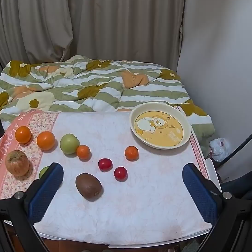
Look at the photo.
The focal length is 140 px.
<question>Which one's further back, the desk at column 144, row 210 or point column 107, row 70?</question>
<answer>point column 107, row 70</answer>
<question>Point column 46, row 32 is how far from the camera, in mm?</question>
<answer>1004 mm</answer>
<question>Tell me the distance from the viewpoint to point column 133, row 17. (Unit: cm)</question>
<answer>108.4 cm</answer>
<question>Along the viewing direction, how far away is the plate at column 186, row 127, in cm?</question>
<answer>43.4 cm</answer>
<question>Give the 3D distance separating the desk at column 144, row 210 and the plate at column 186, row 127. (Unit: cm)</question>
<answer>28.8 cm</answer>
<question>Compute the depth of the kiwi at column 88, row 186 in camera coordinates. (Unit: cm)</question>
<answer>27.1 cm</answer>
